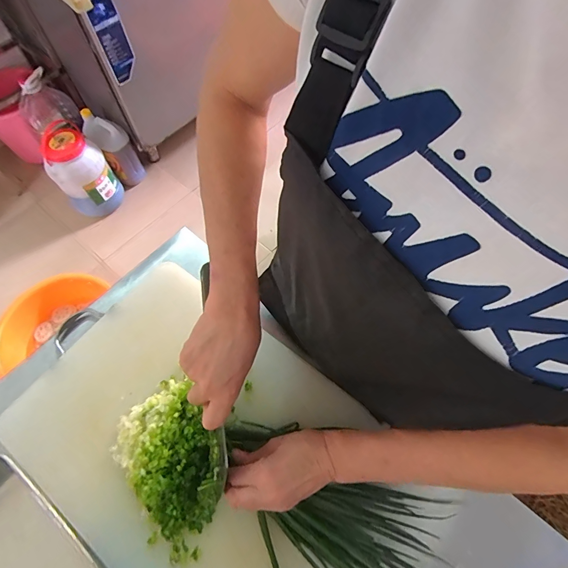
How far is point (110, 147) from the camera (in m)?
1.484
